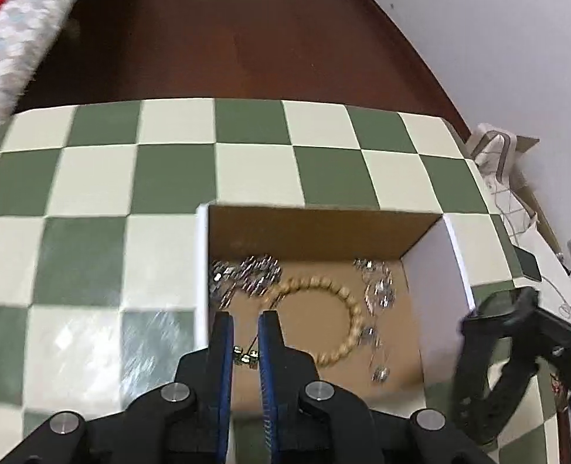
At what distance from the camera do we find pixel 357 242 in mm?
269

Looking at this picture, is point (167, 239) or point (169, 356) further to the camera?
point (167, 239)

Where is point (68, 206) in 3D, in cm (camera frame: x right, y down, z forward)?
(-17.9, -2.1, 26.0)

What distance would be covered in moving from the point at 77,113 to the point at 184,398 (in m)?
0.35

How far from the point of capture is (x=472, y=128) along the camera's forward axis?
105.0 cm

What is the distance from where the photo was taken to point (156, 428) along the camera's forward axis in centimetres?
5.9

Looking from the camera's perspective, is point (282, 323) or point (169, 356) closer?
point (169, 356)

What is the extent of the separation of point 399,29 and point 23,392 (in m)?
1.70

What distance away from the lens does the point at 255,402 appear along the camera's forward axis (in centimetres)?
22.3

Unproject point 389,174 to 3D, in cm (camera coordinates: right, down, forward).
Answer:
(10.7, -5.8, 35.5)

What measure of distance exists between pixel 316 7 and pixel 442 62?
69.4 centimetres

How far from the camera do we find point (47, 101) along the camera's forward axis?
85.7 cm

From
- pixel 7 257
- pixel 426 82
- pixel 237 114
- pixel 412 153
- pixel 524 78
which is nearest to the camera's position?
pixel 7 257

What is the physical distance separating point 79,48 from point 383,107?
3.582 feet

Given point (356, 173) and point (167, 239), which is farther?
point (356, 173)

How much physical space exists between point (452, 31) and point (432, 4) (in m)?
0.17

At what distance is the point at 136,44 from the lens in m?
1.06

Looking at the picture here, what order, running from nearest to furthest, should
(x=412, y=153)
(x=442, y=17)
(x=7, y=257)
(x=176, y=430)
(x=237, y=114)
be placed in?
(x=176, y=430) < (x=7, y=257) < (x=237, y=114) < (x=412, y=153) < (x=442, y=17)

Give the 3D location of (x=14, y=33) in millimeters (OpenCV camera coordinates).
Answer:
(-397, -304, 365)

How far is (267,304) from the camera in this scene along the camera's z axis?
25.4 cm

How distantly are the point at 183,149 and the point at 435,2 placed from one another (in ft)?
4.27

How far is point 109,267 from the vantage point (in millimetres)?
245

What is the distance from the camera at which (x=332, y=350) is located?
253 millimetres
